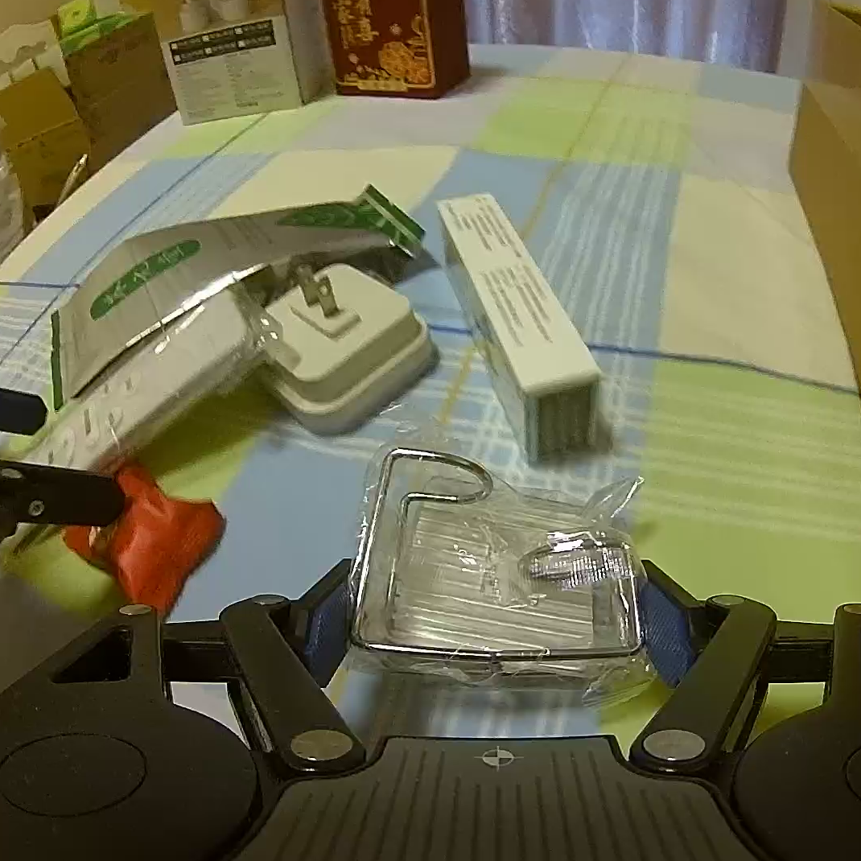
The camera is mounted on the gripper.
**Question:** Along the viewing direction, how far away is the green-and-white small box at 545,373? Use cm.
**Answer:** ~18.5 centimetres

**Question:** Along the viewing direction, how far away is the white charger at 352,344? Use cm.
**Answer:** ~21.4 centimetres

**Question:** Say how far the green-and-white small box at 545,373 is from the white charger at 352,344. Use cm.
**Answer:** ~7.5 centimetres

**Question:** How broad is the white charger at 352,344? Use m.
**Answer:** ~0.061 metres

